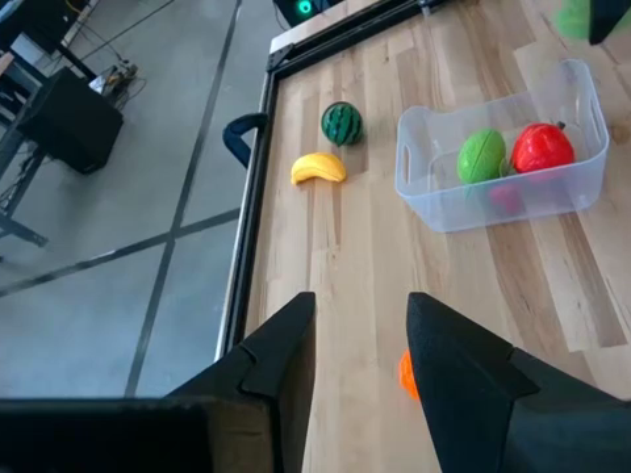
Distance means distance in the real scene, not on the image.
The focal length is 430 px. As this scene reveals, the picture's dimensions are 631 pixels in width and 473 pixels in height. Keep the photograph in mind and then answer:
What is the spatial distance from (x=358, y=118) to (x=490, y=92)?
183mm

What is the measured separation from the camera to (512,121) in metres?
0.502

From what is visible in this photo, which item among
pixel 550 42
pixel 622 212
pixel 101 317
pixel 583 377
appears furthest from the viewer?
pixel 101 317

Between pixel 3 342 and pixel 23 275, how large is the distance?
53.4 cm

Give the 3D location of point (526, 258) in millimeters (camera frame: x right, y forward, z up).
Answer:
(213, 420, -22)

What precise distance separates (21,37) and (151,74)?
39.49 inches

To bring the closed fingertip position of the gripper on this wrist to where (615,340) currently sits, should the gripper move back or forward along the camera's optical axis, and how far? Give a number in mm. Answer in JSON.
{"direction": "forward", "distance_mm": 236}

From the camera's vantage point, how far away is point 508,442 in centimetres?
5.9

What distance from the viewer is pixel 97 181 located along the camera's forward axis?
3.222 m

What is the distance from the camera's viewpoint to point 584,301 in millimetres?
373

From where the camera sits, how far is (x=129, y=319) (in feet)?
7.053

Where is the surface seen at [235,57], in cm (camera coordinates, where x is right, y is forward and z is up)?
(-58.5, 316.4, 132.5)

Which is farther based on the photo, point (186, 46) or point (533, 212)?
point (186, 46)

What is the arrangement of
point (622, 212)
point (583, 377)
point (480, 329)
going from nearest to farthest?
point (480, 329), point (583, 377), point (622, 212)

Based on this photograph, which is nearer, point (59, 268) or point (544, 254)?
point (544, 254)

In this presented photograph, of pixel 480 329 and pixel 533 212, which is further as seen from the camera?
pixel 533 212

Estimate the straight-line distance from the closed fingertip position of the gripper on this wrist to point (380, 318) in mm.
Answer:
375

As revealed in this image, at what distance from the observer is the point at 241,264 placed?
0.616 metres

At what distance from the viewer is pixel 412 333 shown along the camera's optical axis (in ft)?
0.330

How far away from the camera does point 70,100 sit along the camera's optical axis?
310.5cm

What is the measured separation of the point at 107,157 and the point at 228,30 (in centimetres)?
140.5

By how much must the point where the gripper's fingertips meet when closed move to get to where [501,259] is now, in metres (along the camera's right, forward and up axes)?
(0.179, 0.325, -0.004)

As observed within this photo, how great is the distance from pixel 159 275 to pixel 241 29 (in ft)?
7.199

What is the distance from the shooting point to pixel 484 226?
18.20 inches

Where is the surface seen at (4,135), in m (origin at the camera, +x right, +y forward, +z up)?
(-2.184, 3.044, 0.706)

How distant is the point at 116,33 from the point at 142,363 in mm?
4242

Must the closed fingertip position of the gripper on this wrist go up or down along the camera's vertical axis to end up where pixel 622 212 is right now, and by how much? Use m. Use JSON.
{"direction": "up", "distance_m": 0.043}
